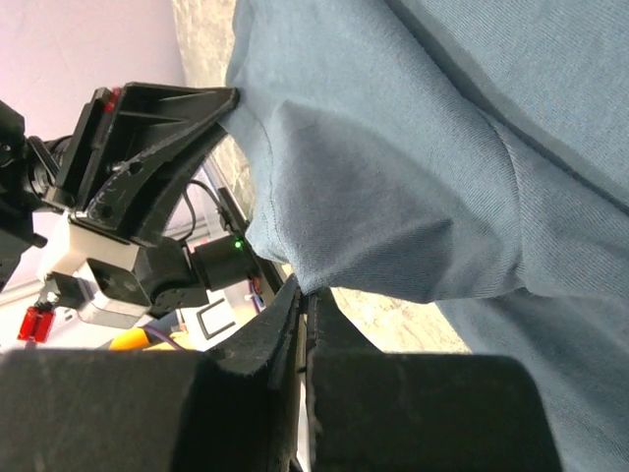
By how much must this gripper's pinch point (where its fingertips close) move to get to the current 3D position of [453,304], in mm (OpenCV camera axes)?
(59, 10, 10)

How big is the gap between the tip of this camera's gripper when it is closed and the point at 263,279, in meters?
0.326

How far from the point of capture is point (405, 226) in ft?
0.467

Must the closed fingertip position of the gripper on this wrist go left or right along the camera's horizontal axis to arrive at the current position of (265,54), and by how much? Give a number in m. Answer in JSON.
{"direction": "left", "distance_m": 0.029}

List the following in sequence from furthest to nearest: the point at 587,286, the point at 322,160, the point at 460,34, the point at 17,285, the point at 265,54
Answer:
the point at 17,285, the point at 265,54, the point at 322,160, the point at 460,34, the point at 587,286

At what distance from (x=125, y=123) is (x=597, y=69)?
265 mm

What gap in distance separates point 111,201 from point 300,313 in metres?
0.196

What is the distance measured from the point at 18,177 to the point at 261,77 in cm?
20.1

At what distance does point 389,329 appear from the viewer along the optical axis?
233 millimetres

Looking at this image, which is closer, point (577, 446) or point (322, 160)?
point (577, 446)

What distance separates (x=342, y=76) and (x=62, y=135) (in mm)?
565

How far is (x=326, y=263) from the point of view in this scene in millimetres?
140

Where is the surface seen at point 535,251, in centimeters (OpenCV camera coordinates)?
(6.0, 0.5, 10.8)

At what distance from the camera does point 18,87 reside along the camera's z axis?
0.500 metres

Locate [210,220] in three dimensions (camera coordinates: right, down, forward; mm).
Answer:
(-191, -23, 661)

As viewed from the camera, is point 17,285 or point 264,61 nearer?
point 264,61

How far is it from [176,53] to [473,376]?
637mm

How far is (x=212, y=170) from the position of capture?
0.571 m

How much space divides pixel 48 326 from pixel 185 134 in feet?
0.490

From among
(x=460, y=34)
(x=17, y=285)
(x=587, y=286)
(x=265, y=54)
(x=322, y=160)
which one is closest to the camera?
(x=587, y=286)

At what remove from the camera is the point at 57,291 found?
23.6cm

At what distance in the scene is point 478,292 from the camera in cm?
13.3

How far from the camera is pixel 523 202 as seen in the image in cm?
10.9

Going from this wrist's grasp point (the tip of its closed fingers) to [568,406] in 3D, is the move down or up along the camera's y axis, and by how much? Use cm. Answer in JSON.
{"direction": "down", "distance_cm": 3.8}

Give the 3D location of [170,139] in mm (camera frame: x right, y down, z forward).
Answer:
(-100, -62, 253)

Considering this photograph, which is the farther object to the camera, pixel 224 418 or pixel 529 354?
pixel 529 354

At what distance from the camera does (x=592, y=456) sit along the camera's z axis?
12.1 cm
